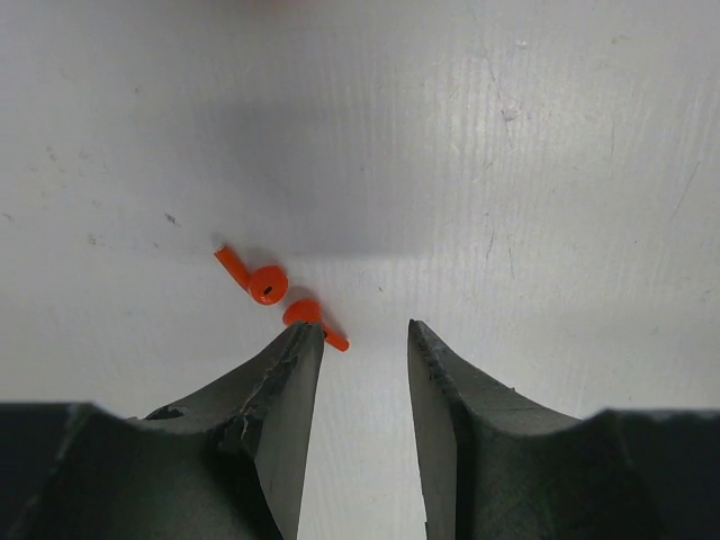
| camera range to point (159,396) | 21 centimetres. |
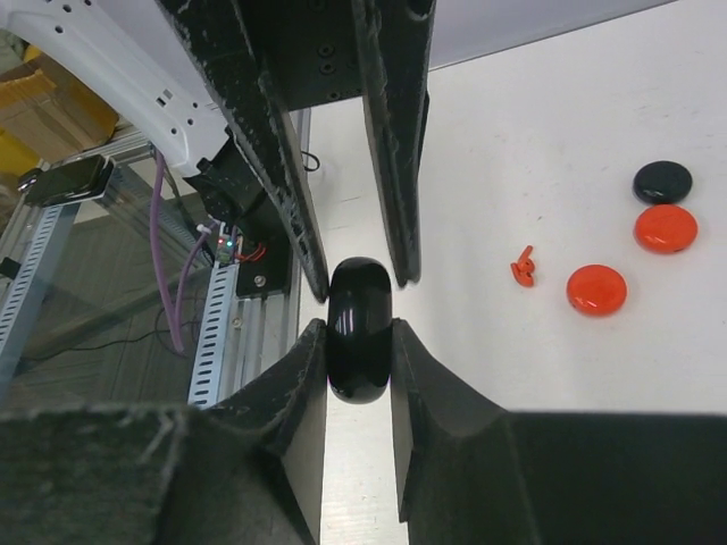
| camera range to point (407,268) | 14 centimetres. |
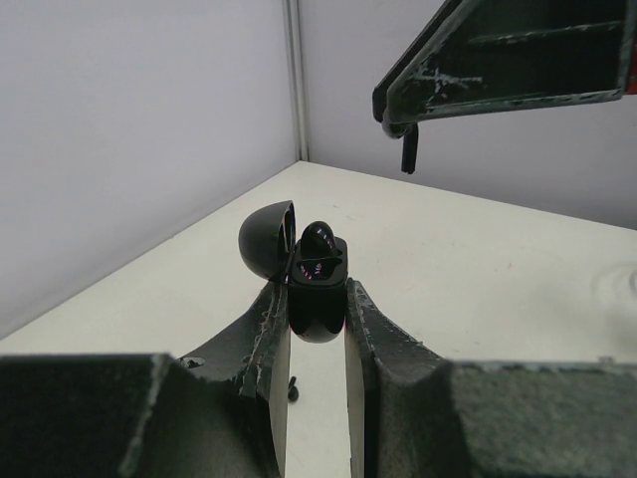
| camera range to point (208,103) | 73 centimetres. |
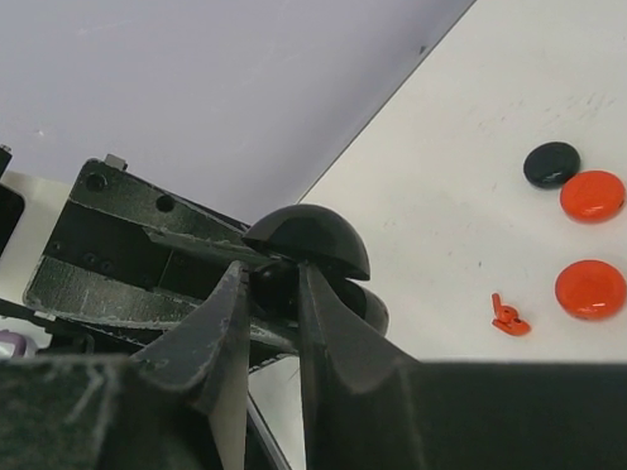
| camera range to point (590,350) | 39 centimetres. |
